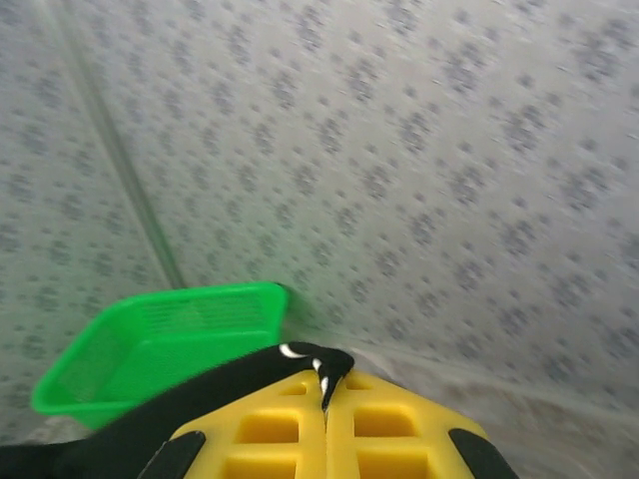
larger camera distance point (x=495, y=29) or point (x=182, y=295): point (x=182, y=295)
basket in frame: Yep
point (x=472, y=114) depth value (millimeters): 411
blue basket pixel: No blue basket in this image
